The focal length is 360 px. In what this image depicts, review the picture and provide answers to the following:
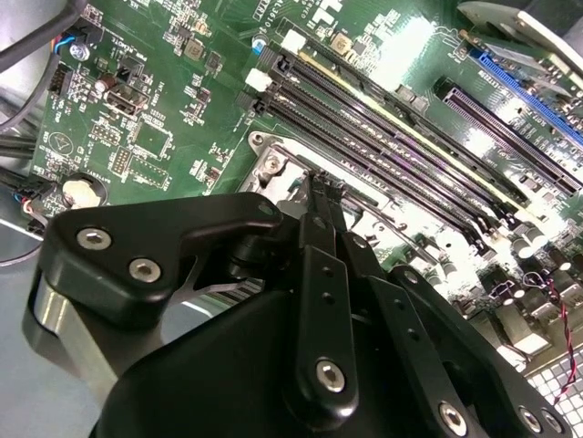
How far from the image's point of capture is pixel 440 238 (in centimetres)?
20.8

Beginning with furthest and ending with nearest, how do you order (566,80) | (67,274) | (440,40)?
(440,40)
(566,80)
(67,274)

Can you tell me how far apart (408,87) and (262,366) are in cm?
14.1

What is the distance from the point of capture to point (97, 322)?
69 mm

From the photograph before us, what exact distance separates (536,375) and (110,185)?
272mm

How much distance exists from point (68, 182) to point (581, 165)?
0.869ft

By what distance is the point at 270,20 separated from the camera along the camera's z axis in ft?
0.493

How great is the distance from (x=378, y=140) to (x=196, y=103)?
0.089 metres

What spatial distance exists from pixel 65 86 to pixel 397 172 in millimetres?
165

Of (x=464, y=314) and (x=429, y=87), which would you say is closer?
(x=429, y=87)

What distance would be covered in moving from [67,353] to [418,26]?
16.5 centimetres

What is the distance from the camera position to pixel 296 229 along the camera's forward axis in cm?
12.3

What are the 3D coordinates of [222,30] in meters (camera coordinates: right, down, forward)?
(-0.029, -0.079, 0.153)

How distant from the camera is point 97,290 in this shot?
6.8 centimetres

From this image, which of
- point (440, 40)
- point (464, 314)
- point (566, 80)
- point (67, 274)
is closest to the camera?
point (67, 274)

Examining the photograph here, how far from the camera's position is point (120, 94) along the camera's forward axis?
15.8 centimetres

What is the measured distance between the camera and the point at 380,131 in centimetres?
17.1

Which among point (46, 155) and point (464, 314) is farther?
point (464, 314)

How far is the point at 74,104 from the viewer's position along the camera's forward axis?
0.173 metres

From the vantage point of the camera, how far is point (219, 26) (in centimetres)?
15.2

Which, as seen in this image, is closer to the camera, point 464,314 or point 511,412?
point 511,412

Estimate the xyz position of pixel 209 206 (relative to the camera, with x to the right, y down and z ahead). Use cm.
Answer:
(-2.3, -0.3, 10.2)

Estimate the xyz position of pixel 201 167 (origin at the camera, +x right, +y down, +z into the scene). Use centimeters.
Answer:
(-4.6, -2.5, 18.9)
